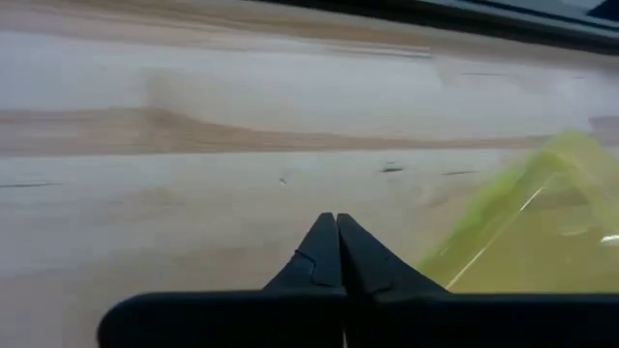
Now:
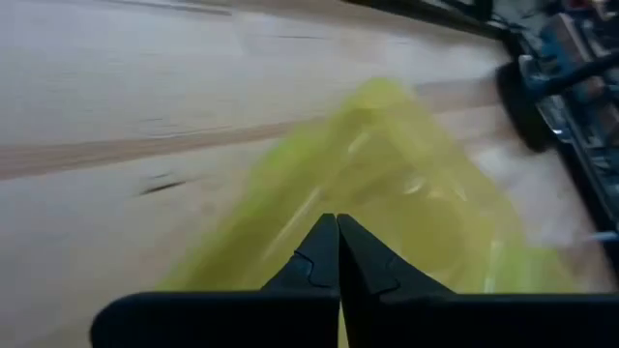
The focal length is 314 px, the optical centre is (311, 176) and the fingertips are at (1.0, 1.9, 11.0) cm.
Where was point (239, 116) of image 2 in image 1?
[436, 131]
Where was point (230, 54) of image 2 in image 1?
[431, 88]
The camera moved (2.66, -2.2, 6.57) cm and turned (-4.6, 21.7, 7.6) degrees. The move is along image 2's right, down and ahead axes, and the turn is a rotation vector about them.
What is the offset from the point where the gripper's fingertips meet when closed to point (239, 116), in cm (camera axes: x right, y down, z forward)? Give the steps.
In image 1: (436, 131)
Lens distortion: small
Without the rotation = (436, 131) rotated by (4.6, -21.7, -7.6) degrees = (304, 101)
Disparity in x = 304 - 239 = 65 px
Pixels from centre = 304 - 311 = -7 px
Depth = (focal length * move right - pixels from centre * move ahead) / disparity = (314 * 2.66 - (-7) * 6.57) / 65 = (835.24 - (-45.99)) / 65 = 881.23 / 65 = 13.6 cm
Right of the camera = (x - centre x) * depth / focal length = (239 - 311) * 13.6 / 314 = -3.1 cm
Down from the camera = (y - centre y) * depth / focal length = (116 - 176) * 13.6 / 314 = -2.6 cm
From the fingertips = (right, down, depth) - fingertips = (-3.1, -2.6, 13.6) - (1.0, 1.9, 11.0) = (-4.1, -4.5, 2.6) cm
Between the fingers? no
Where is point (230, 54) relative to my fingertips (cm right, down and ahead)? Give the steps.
In image 1: (431, 88)
Lens distortion: small
Without the rotation = (431, 88) rotated by (4.6, -21.7, -7.6) degrees = (295, 59)
Disparity in x = 295 - 230 = 65 px
Pixels from centre = 295 - 311 = -16 px
Depth = (focal length * move right - pixels from centre * move ahead) / disparity = (314 * 2.66 - (-16) * 6.57) / 65 = (835.24 - (-105.12)) / 65 = 940.36 / 65 = 14.5 cm
Right of the camera = (x - centre x) * depth / focal length = (230 - 311) * 14.5 / 314 = -3.7 cm
Down from the camera = (y - centre y) * depth / focal length = (54 - 176) * 14.5 / 314 = -5.6 cm
From the fingertips = (right, down, depth) - fingertips = (-3.7, -5.6, 14.5) - (1.0, 1.9, 11.0) = (-4.7, -7.5, 3.5) cm
Between the fingers? no
